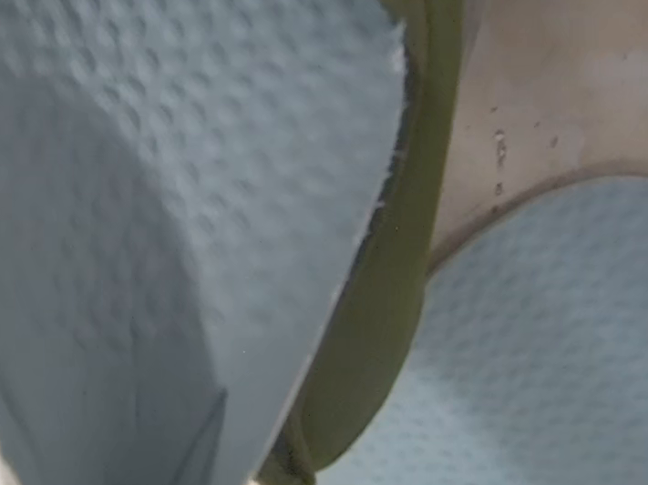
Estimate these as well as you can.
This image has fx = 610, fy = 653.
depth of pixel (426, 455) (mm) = 210
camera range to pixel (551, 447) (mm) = 207
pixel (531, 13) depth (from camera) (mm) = 180
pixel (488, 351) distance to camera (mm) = 201
